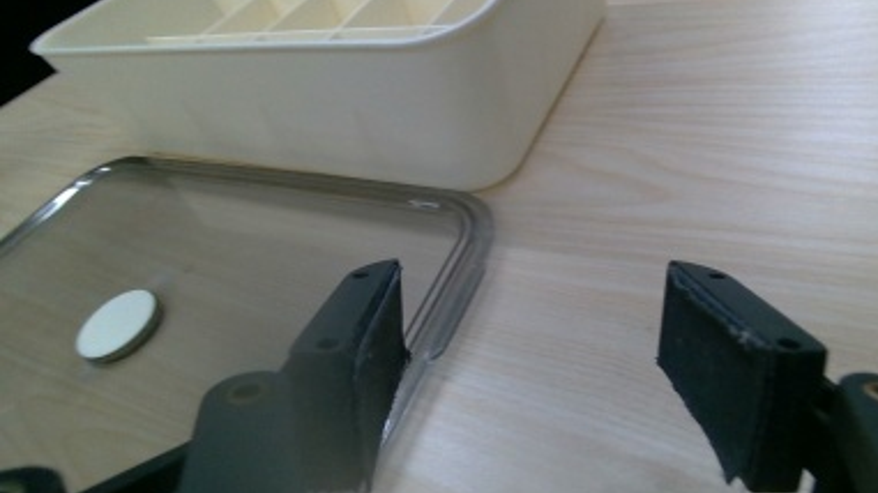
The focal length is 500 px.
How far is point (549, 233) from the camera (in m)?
0.20
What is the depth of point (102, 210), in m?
0.29
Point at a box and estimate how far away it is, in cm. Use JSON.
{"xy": [367, 84], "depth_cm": 18.9}
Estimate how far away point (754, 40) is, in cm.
25.7
